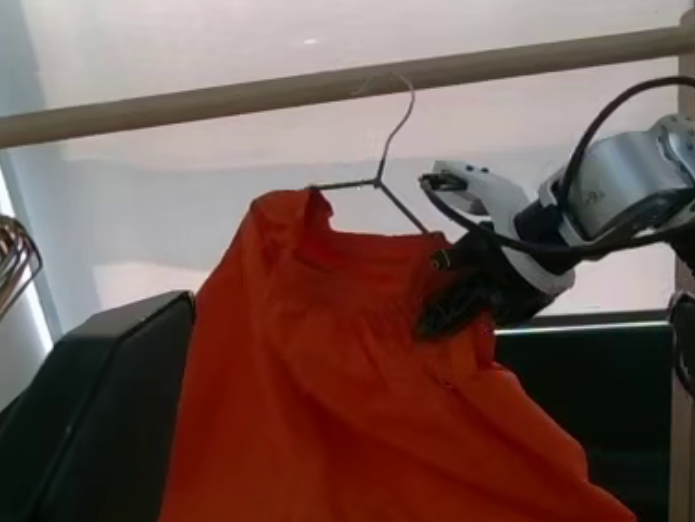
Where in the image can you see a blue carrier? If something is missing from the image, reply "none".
none
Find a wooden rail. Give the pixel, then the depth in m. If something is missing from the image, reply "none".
(x=329, y=93), 0.60 m
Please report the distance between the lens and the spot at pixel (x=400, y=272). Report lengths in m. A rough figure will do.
0.54 m.
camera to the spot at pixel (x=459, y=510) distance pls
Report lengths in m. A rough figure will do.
0.49 m.
